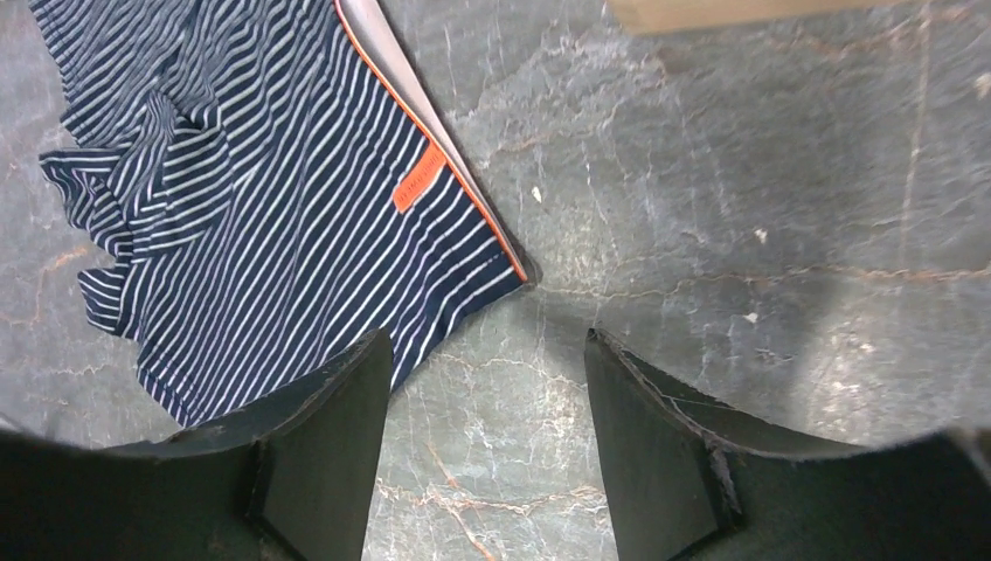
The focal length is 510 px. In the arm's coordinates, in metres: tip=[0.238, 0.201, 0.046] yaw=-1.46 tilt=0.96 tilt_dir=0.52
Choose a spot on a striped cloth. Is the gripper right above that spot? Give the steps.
Striped cloth: pixel (253, 143)
Where the gripper would land: (539, 325)
Gap right in the image: about -0.151 m
Gap up in the image: about 0.081 m
Image right, in the arm's axes = (cos(yaw), sin(yaw)) = (cos(-1.46), sin(-1.46)) = (0.111, -0.994)
Image up, in the arm's axes = (-sin(yaw), cos(yaw)) = (0.994, 0.111)
Move = gap right * image right + gap up * image up = -0.151 * (0.111, -0.994) + 0.081 * (0.994, 0.111) = (0.064, 0.159) m
Target = tip + move = (0.238, 0.201) + (0.064, 0.159) = (0.302, 0.360) m
Distance to move = sqrt(0.064^2 + 0.159^2) = 0.171 m
Lined up (within 0.02 m)? 0.171 >= 0.02, so no
